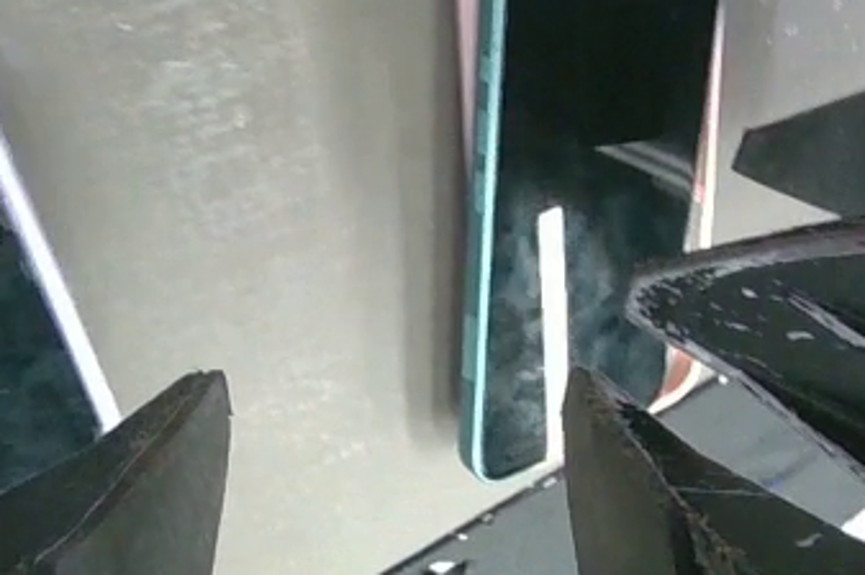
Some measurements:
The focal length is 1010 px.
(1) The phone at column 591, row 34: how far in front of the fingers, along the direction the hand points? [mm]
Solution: ~111 millimeters
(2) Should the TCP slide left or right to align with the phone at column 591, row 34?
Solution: right
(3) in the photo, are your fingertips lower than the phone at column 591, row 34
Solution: yes
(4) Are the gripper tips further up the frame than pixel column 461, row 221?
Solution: no
